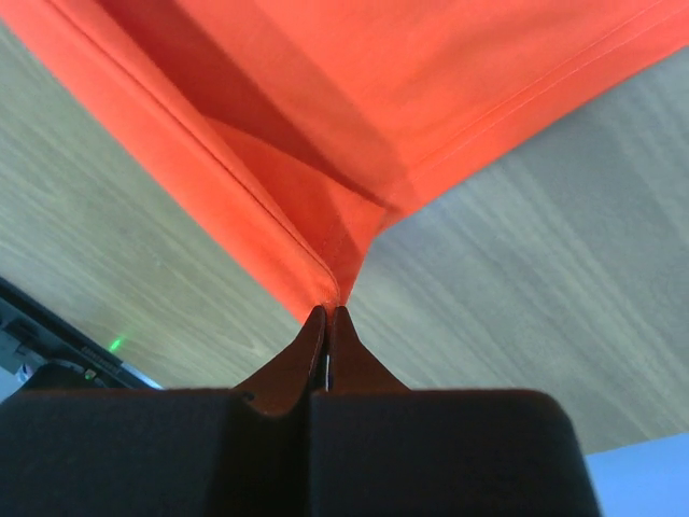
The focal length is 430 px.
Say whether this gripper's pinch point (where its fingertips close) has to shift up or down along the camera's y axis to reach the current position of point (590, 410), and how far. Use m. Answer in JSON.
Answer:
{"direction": "down", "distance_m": 0.070}

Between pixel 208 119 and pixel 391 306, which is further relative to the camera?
pixel 391 306

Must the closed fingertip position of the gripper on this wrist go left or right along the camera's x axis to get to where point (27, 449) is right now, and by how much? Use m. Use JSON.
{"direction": "left", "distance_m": 0.019}

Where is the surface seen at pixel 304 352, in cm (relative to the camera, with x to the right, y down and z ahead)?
(-1.0, 2.2, 10.2)

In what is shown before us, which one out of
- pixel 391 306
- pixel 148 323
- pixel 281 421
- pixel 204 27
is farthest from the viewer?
pixel 148 323

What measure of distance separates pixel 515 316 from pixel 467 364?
0.047m

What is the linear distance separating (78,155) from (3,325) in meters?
0.218

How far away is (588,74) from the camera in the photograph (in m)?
0.149

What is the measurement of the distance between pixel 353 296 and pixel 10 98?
0.201m

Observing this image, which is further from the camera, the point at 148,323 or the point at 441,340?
the point at 148,323

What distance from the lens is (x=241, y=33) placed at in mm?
166

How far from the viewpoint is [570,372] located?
236 millimetres

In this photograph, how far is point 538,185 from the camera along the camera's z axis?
17.8cm

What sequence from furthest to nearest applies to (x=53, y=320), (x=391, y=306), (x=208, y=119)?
(x=53, y=320), (x=391, y=306), (x=208, y=119)

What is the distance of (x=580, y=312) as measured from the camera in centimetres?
21.2

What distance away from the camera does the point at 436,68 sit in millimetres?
159

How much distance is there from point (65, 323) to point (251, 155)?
0.787 ft

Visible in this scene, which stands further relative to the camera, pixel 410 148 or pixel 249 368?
pixel 249 368

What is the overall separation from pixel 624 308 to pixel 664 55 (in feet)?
0.379

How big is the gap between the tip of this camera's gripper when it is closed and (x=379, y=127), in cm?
8.2

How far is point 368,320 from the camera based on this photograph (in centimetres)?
24.7

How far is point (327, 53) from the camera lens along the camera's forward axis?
164 mm

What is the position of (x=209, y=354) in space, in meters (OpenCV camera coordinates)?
(-0.098, 0.066, 0.302)

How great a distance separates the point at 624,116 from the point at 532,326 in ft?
0.365

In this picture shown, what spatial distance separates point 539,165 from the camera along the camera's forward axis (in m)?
0.173

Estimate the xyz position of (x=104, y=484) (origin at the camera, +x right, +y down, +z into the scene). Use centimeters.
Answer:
(-1.7, 1.6, 3.0)

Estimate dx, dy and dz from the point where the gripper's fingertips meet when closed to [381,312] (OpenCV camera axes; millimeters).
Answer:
(25, 10, 92)
